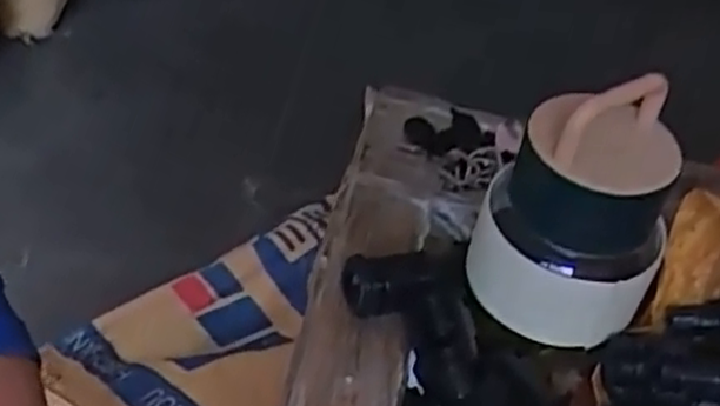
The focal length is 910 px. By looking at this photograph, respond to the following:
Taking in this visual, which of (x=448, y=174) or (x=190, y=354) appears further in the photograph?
(x=190, y=354)

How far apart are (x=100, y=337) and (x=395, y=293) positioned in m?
0.707

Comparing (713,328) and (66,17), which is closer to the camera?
(713,328)

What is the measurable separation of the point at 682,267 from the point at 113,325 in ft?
2.492

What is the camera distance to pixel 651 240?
1.231 ft

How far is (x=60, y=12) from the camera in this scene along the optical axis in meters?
2.001

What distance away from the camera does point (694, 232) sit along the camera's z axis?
1.299 feet

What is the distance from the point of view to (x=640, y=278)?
0.373m

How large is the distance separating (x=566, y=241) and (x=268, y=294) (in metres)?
0.713

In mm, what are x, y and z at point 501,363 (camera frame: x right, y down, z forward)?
(58, 65, 373)

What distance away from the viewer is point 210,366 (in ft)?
3.160

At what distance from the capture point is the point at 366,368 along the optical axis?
1.254 feet

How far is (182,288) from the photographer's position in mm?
1055

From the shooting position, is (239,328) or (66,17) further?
(66,17)

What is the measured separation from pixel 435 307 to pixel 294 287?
0.706m

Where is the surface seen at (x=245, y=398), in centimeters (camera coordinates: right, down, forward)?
(-12.0, 20.5, 95.3)

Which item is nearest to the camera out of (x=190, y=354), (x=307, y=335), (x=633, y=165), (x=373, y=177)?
(x=633, y=165)

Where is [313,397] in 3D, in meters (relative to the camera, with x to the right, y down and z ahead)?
(-0.019, 0.079, 0.369)

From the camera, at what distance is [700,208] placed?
0.385 meters

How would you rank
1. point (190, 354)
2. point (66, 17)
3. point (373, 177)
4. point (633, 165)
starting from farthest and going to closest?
point (66, 17), point (190, 354), point (373, 177), point (633, 165)

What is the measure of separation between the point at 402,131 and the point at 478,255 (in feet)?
0.445

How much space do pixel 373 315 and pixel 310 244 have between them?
67.6cm

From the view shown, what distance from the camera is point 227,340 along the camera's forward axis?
106.5cm
